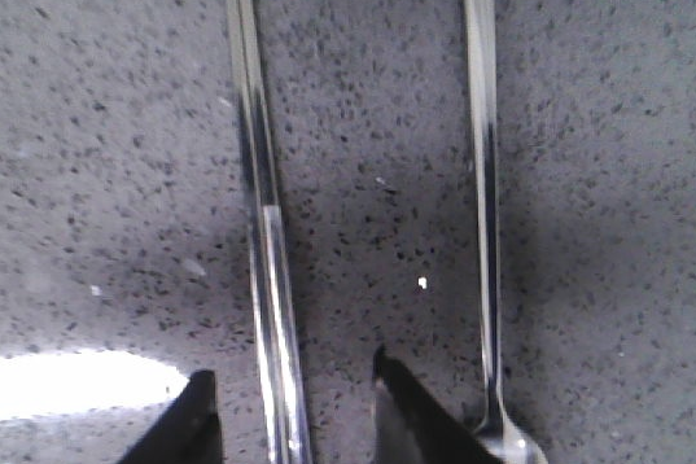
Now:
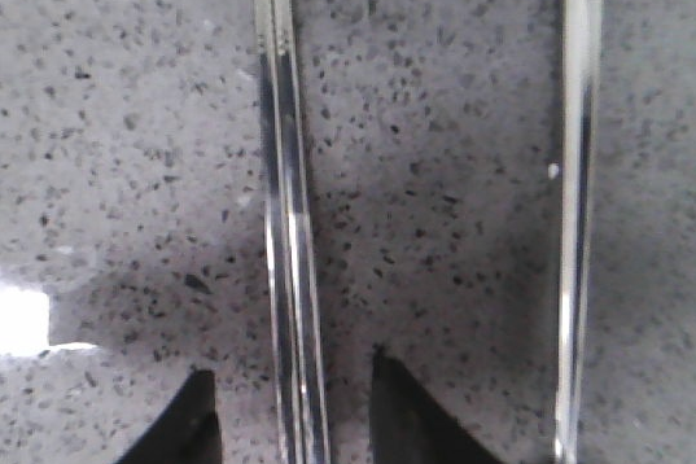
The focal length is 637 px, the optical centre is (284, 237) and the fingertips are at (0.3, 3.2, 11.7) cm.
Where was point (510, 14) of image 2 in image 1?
[427, 49]
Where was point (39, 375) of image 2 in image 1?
[68, 345]
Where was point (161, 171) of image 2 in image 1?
[162, 178]
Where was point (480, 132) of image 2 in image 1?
[410, 139]
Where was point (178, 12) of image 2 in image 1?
[172, 57]
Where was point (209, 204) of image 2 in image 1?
[200, 202]
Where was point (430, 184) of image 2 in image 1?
[374, 180]
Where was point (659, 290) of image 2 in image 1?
[563, 258]
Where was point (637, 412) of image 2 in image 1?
[555, 359]
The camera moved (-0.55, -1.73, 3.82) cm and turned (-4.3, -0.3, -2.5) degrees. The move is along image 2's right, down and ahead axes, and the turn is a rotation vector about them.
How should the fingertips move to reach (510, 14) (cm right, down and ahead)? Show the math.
Same point in image 1: (427, 49)
Lens distortion: small
Without the rotation = (427, 49) rotated by (4.3, 0.3, 2.5) degrees = (444, 2)
Parallax in x = 444 − 510 = -66 px
Pixels from centre = 444 − 284 = 160 px
Depth = (focal length × move right − pixels from centre × move ahead) / parallax = (637 × (-0.55) − 160 × 3.82) / (-66) = (-350.35 − 611.2) / (-66) = -961.55 / (-66) = 14.6 cm
Right of the camera = (x − centre x) × depth / focal length = (510 − 284) × 14.6 / 637 = 5.2 cm
Down from the camera = (y − centre y) × depth / focal length = (14 − 237) × 14.6 / 637 = -5.1 cm
Offset = (right, down, depth) − fingertips = (5.2, -5.1, 14.6) − (0.3, 3.2, 11.7) = (4.9, -8.3, 2.9) cm
Would closing now pinch that exact spot? no
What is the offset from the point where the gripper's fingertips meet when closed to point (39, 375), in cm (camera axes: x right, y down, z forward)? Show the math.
Same point in image 1: (68, 345)
Lens distortion: small
Without the rotation = (68, 345) rotated by (4.3, 0.3, 2.5) degrees = (70, 287)
Parallax in y = 287 − 375 = -88 px
Pixels from centre = 287 − 237 = 50 px
Depth = (focal length × move down − pixels from centre × move ahead) / parallax = (637 × (-1.73) − 50 × 3.82) / (-88) = (-1102.01 − 191) / (-88) = -1293.01 / (-88) = 14.7 cm
Right of the camera = (x − centre x) × depth / focal length = (39 − 284) × 14.7 / 637 = -5.7 cm
Down from the camera = (y − centre y) × depth / focal length = (375 − 237) × 14.7 / 637 = 3.2 cm
Offset = (right, down, depth) − fingertips = (-5.7, 3.2, 14.7) − (0.3, 3.2, 11.7) = (-6.0, 0.0, 3.0) cm
Would closing now pinch that exact spot? no
